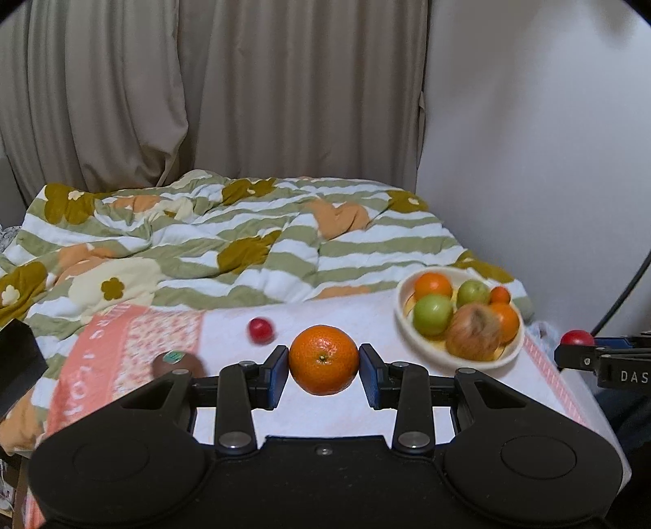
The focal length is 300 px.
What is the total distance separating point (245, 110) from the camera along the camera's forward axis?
1.188m

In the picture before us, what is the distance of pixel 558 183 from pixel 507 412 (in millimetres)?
909

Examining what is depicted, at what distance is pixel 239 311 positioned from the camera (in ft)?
1.348

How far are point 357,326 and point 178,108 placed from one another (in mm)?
1169

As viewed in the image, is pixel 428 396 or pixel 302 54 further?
pixel 302 54

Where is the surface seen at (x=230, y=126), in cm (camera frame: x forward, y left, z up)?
(121.0, 43.3, 71.8)

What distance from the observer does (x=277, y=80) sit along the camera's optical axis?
112.2 cm

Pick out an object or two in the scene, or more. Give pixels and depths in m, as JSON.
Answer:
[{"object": "bowl", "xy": [407, 326], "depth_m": 0.360}]

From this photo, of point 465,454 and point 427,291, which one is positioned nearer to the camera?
point 465,454

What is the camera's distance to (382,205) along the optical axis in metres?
1.102

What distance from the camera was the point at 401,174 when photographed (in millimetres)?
1460

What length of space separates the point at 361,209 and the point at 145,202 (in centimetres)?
79.3

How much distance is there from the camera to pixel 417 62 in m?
1.091

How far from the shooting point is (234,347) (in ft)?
1.174

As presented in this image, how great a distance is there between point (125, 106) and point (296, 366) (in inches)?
54.99

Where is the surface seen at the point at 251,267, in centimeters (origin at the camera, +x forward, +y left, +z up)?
(72.1, 17.7, 3.9)

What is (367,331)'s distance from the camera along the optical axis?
0.395 m

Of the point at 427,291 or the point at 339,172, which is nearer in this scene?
the point at 427,291
